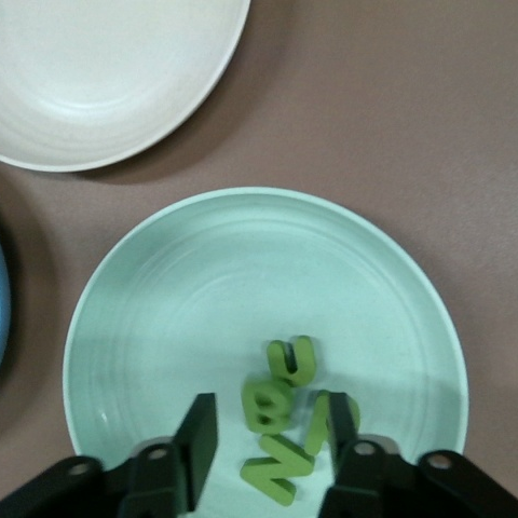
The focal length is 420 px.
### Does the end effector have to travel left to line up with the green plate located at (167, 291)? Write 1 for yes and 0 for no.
1

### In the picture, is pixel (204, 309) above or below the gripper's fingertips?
above

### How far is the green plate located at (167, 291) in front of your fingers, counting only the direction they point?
6.4 centimetres

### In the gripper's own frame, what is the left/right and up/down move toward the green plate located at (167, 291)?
left by 5.9 centimetres, then up by 3.6 centimetres

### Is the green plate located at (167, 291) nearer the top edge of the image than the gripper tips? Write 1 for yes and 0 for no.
1

